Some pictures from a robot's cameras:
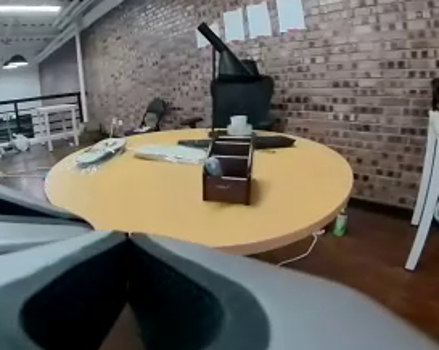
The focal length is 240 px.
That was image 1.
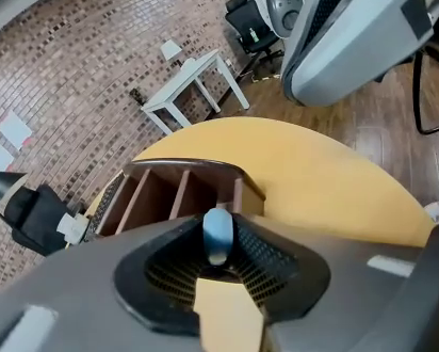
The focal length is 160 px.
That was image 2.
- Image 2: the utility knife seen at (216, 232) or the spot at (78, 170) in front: the utility knife seen at (216, 232)
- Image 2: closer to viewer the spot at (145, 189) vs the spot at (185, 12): the spot at (145, 189)
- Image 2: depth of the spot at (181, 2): 4.4 ft
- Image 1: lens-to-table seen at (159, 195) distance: 1.9 ft
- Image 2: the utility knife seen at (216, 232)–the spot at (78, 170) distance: 5.7 ft
